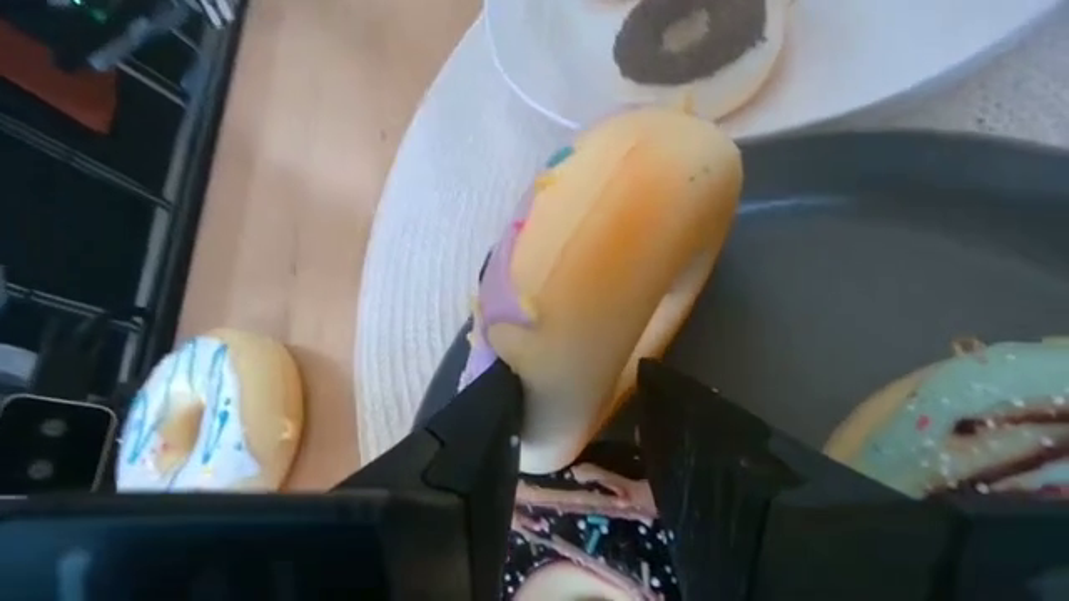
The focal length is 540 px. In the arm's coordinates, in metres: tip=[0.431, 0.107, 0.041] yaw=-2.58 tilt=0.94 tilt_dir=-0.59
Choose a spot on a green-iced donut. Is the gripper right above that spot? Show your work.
Green-iced donut: pixel (961, 418)
Spot straight below the gripper: (584, 391)
Error right in the image ≈ 0.060 m
Error up in the image ≈ -0.011 m
Image right, in the arm's axes = (cos(yaw), sin(yaw)) = (cos(-2.58), sin(-2.58)) = (-0.846, -0.533)
Image up, in the arm's axes = (-sin(yaw), cos(yaw)) = (0.533, -0.846)
Move = error right × image right + error up × image up = 0.060 × (-0.846, -0.533) + (-0.011) × (0.533, -0.846) = (-0.057, -0.023) m
Goal = tip + move = (0.431, 0.107) + (-0.057, -0.023) = (0.374, 0.084) m
Distance to move = √((-0.057)² + (-0.023)²) = 0.061 m
Lined up (within 0.02 m)? 0.061 ≥ 0.02, so no
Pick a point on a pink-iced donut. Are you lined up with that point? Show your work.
Pink-iced donut: pixel (622, 251)
Spot straight below the gripper: (584, 391)
Error right in the image ≈ 0.018 m
Error up in the image ≈ 0.014 m
Image right, in the arm's axes = (cos(yaw), sin(yaw)) = (cos(-2.58), sin(-2.58)) = (-0.846, -0.533)
Image up, in the arm's axes = (-sin(yaw), cos(yaw)) = (0.533, -0.846)
Move = error right × image right + error up × image up = 0.018 × (-0.846, -0.533) + 0.014 × (0.533, -0.846) = (-0.008, -0.021) m
Goal = tip + move = (0.431, 0.107) + (-0.008, -0.021) = (0.423, 0.086) m
Distance to move = √((-0.008)² + (-0.021)²) = 0.022 m
Lined up (within 0.02 m)? 0.022 ≥ 0.02, so no
